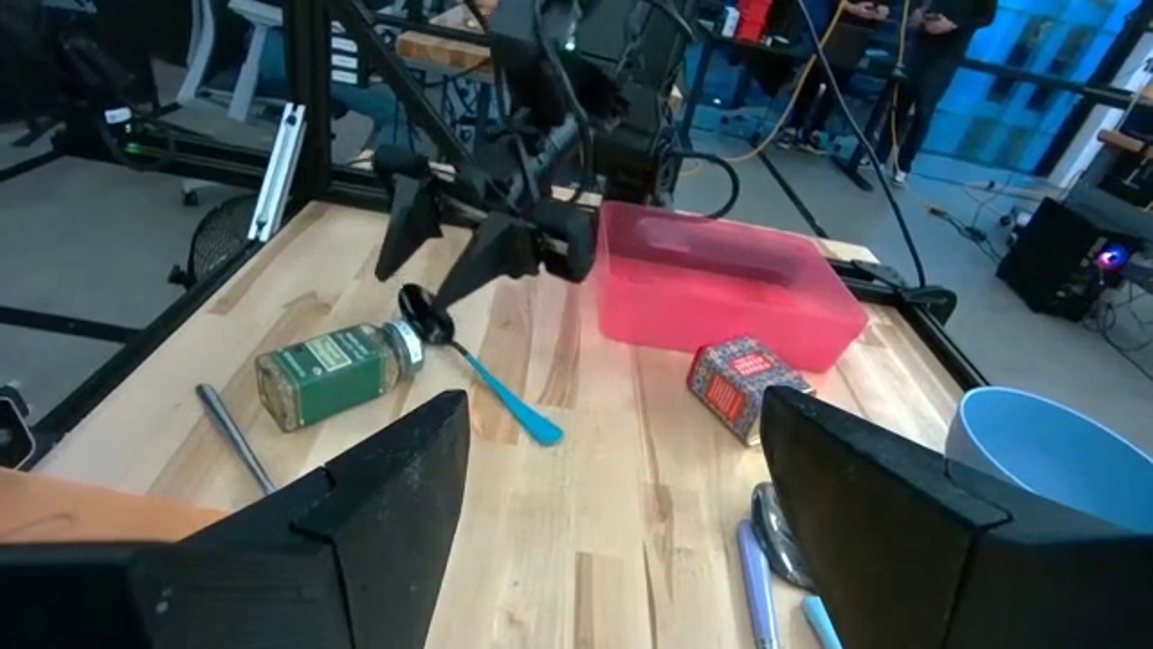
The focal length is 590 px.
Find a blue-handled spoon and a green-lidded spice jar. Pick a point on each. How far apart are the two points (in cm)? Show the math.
Blue-handled spoon: at (435, 325), depth ≈ 48.8 cm
Green-lidded spice jar: at (326, 375), depth ≈ 38.3 cm
Offset across the image ≈ 5.6 cm
Depth offset = 48.8 - 38.3 = 10.5 cm
Total distance = √(offset across the image² + depth offset²) = √(5.6² + 10.5²) = 11.9 cm
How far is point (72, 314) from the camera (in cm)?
158.1
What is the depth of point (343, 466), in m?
0.075
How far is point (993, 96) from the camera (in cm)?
439.8
